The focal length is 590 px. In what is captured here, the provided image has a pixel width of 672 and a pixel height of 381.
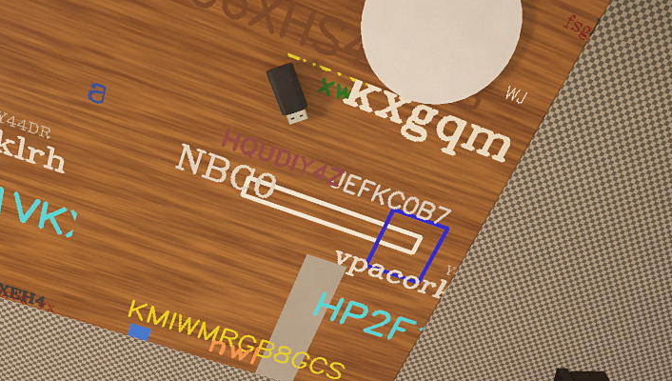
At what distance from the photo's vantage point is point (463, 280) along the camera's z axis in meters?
1.218

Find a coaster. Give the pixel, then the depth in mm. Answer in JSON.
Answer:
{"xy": [441, 27], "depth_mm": 336}

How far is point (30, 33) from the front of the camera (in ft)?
1.103

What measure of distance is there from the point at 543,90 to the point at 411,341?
20.1 centimetres

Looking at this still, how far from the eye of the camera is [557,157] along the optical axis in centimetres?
110.5

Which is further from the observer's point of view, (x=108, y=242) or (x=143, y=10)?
(x=108, y=242)

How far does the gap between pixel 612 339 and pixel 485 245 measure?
38.1cm

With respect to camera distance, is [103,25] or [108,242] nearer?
[103,25]

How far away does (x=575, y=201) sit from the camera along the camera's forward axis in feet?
3.756

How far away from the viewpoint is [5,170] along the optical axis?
1.220 feet

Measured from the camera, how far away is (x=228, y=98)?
13.97 inches

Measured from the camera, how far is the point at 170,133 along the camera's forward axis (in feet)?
1.193

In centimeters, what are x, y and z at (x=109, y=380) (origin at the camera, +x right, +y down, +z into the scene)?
(-51.2, 43.0, 131.7)

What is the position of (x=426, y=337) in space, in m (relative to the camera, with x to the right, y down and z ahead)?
(0.196, 0.318, 1.279)

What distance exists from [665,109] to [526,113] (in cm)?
85.6

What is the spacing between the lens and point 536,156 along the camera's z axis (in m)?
1.104

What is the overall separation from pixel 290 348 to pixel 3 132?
24.4cm

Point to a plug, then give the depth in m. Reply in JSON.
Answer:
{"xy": [288, 92], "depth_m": 0.345}
